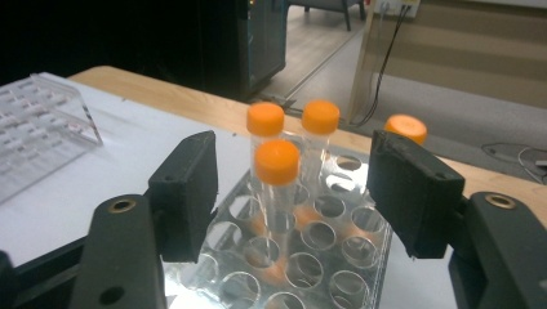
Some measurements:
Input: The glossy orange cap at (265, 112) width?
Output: 2.0 cm
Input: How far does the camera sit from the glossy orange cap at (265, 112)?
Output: 15.6 cm
